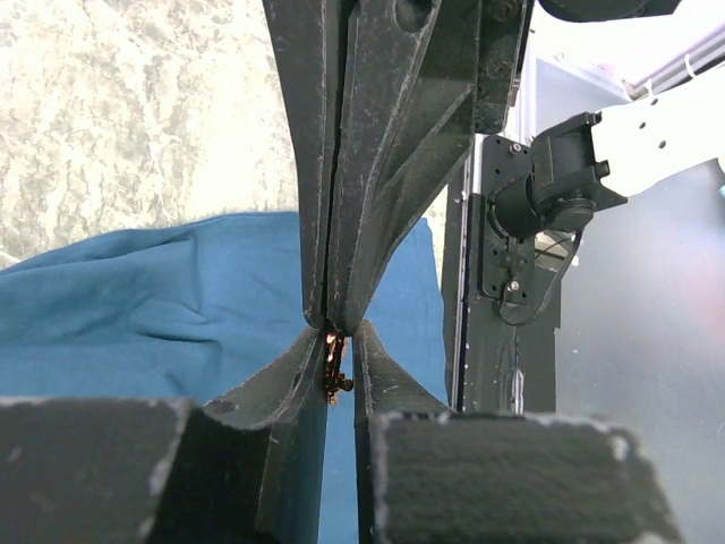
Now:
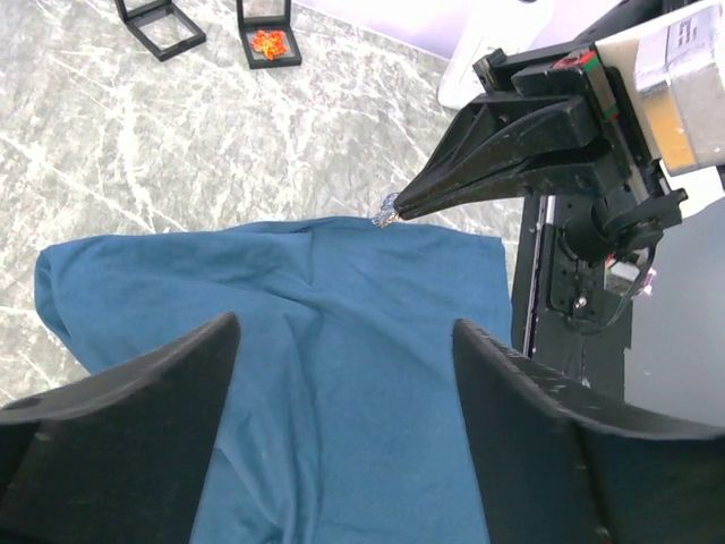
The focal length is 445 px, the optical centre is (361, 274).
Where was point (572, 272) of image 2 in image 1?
[503, 251]
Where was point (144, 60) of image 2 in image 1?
out of view
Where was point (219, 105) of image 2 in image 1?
[28, 52]
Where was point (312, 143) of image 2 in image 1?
[180, 106]
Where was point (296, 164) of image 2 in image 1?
[161, 139]
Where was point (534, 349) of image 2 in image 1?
[467, 345]
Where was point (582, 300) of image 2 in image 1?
[515, 285]
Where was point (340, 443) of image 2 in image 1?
hidden
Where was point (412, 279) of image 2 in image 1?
hidden
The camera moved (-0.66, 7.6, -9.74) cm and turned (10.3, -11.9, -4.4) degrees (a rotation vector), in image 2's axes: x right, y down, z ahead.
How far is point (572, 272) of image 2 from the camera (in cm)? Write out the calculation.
Same point in image 1: (503, 251)
Lens distortion: small
Corrected for the turn = (503, 251) rotated by (-10.3, 11.9, 4.4) degrees = (614, 349)
Parallax in y = 349 - 272 = 77 px
Pixels from centre = 349 - 274 = 75 px
Depth = (focal length · move down - pixels from centre · move ahead) / parallax = (445 · 7.6 - 75 · (-9.74)) / 77 = (3382 - (-730.5)) / 77 = 4112.5 / 77 = 53.4 cm
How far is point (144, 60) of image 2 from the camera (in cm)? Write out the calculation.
Same point in image 1: out of view, so can't triangulate
Depth ≈ 53.8 cm
